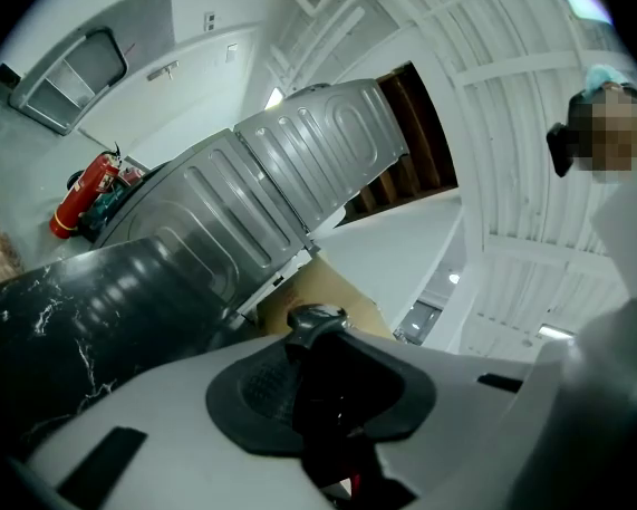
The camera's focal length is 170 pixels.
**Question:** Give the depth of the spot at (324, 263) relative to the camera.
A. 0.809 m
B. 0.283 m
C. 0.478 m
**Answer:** A. 0.809 m

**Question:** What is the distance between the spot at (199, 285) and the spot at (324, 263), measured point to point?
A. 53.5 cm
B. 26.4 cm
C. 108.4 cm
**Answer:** A. 53.5 cm

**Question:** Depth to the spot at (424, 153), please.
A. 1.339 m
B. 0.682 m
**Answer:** A. 1.339 m

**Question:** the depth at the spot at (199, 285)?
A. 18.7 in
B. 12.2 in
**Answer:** A. 18.7 in

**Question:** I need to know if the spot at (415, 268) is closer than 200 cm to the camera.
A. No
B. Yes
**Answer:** B. Yes

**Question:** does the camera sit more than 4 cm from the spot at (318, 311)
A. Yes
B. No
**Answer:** A. Yes

